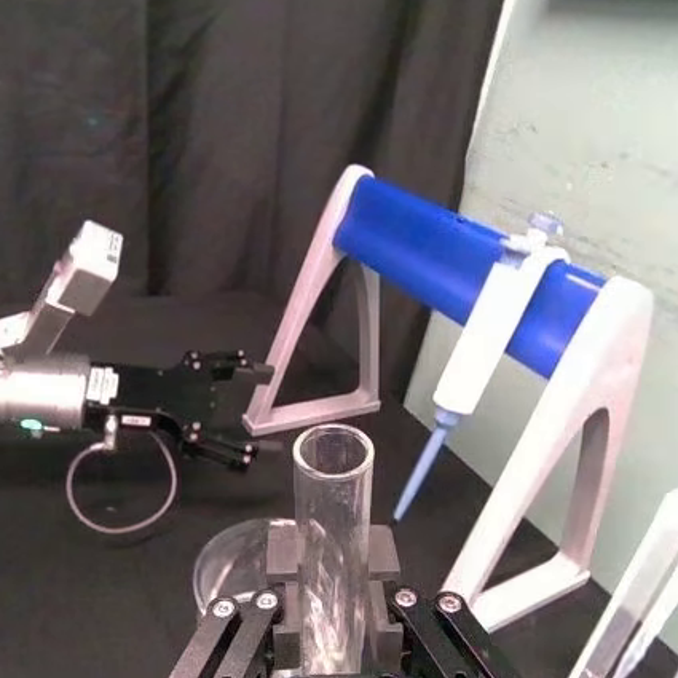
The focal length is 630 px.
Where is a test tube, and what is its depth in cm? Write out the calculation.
Location: (332, 452)
Edges: (299, 549), (367, 549)
Span in pixels = 367 - 299 = 68 px
True span ≈ 1.5 cm
Distance from the camera = focal length * true span / span in pixels = 630 * 1.5 / 68 = 13.9 cm
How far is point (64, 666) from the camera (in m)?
0.400
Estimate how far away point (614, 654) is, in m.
0.393
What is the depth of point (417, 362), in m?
1.171
